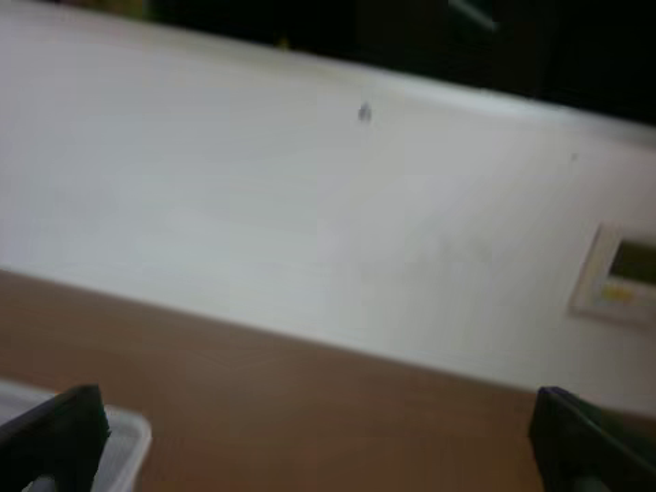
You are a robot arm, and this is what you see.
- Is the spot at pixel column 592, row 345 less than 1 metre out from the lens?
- yes
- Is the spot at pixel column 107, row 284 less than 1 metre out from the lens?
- yes
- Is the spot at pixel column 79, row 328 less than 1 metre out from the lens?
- yes
